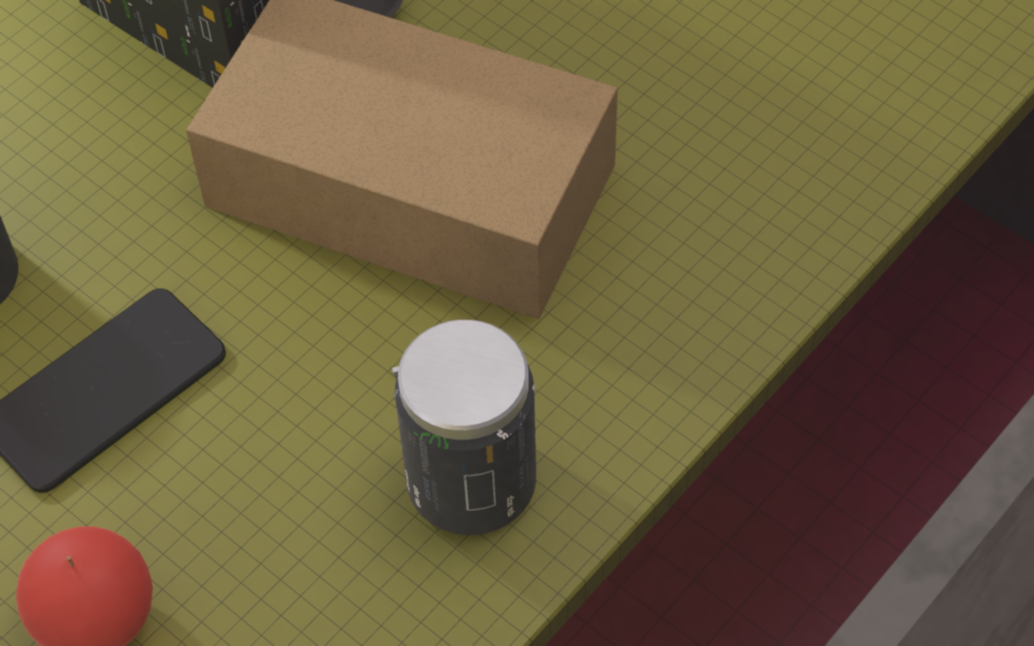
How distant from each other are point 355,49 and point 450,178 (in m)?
0.13

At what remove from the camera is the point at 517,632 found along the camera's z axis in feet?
4.10

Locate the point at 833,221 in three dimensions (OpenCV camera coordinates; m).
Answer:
(0.221, -0.071, 1.416)

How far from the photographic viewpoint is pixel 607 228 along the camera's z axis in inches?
55.78

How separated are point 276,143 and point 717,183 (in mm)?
315

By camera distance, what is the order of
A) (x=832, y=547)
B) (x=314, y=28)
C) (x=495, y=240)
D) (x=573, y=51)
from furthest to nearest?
(x=832, y=547), (x=573, y=51), (x=314, y=28), (x=495, y=240)

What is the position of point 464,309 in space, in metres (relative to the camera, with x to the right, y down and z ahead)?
(-0.036, -0.009, 1.382)

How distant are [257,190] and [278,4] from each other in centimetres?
13.7

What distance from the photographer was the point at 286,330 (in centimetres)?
137.5

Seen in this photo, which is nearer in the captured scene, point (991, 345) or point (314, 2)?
point (314, 2)

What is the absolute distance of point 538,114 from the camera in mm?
1362

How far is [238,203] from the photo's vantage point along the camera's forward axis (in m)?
1.41

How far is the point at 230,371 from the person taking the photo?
4.456ft

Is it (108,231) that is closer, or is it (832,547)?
(108,231)

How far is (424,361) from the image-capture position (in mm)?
1201

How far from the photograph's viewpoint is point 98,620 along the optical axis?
1.19m

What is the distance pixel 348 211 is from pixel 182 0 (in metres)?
0.20
